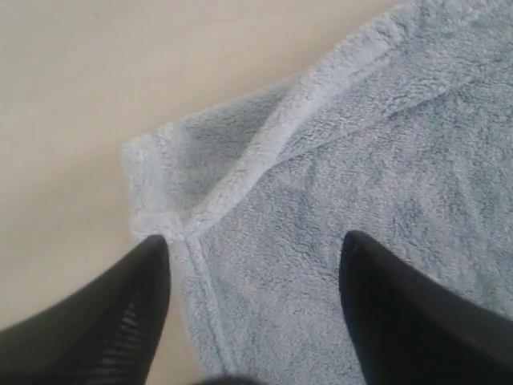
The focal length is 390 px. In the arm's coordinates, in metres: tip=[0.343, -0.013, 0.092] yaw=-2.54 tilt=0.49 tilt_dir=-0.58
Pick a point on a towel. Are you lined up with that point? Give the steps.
Towel: pixel (385, 142)
Where the gripper would land: (294, 247)
Gap right in the image ≈ 0.052 m
Gap up in the image ≈ 0.059 m
Image right, in the arm's axes = (cos(yaw), sin(yaw)) = (cos(-2.54), sin(-2.54)) = (-0.824, -0.566)
Image up, in the arm's axes = (-sin(yaw), cos(yaw)) = (0.566, -0.824)
Move = gap right × image right + gap up × image up = 0.052 × (-0.824, -0.566) + 0.059 × (0.566, -0.824) = (-0.009, -0.078) m
Goal = tip + move = (0.343, -0.013) + (-0.009, -0.078) = (0.334, -0.091) m
Distance to move = √((-0.009)² + (-0.078)²) = 0.079 m
Lined up (within 0.02 m)? 0.079 ≥ 0.02, so no
